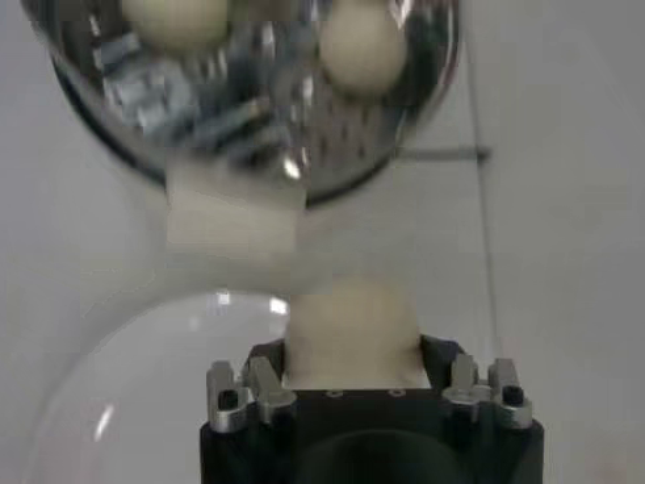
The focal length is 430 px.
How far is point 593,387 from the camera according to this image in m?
0.38

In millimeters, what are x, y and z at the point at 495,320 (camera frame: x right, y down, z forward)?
(208, 94, 510)

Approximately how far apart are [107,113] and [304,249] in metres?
0.26

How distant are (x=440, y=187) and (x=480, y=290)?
13.4 cm

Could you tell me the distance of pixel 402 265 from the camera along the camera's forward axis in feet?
1.64

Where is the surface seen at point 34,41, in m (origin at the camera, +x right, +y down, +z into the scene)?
(-0.302, -0.210, 0.464)

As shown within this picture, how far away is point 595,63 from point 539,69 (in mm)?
79

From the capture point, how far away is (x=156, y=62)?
0.33 metres

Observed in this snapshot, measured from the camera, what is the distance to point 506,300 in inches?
19.60

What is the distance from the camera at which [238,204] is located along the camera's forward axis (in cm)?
26.8

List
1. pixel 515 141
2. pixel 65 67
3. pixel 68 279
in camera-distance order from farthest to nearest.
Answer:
1. pixel 515 141
2. pixel 68 279
3. pixel 65 67

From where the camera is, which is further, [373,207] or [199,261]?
[373,207]

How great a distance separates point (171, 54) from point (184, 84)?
0.087 ft

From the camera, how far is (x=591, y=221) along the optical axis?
39.1 cm

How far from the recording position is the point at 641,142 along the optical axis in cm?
34.7

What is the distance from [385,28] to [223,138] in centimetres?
15.1

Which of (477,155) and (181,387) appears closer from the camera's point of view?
(181,387)

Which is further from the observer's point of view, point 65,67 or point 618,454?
point 618,454

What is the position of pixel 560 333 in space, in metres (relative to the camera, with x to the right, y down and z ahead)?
(0.236, 0.090, 0.417)

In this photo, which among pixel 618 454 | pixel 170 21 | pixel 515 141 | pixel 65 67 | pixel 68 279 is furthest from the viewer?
pixel 515 141

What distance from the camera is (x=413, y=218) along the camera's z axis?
20.40 inches

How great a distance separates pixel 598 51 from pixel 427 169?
21.0 centimetres

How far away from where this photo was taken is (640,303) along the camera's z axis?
0.34 meters
